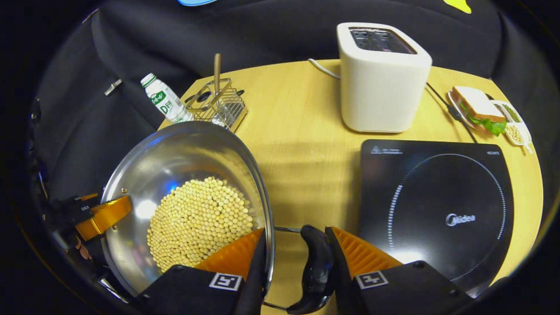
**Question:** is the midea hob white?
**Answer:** No, it's black

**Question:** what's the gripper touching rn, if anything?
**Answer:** Looks like the metal pan's rim and its black handle

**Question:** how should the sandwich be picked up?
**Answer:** Grip it lightly from the sides so the bread doesn't squash and the filling stays in.

**Question:** Find the depth of the toaster @ <382, 78>.
**Answer:** 18.1 centimeters.

**Question:** Need depth of the pot @ <187, 191> from the camera.
**Answer:** 20.9 centimeters.

